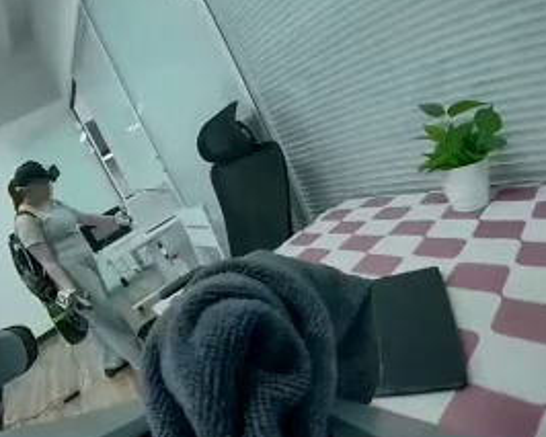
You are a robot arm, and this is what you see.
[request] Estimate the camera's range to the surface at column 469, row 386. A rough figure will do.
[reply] 26 centimetres
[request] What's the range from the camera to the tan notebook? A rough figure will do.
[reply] No tan notebook in view, so I can't say.
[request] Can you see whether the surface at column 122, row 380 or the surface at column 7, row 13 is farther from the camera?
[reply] the surface at column 7, row 13
